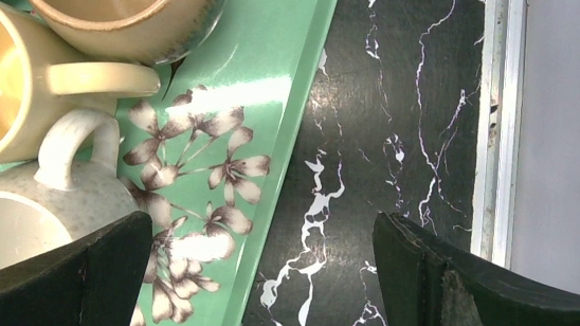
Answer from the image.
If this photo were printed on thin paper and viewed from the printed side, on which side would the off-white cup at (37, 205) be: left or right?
left
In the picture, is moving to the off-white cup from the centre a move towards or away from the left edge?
towards
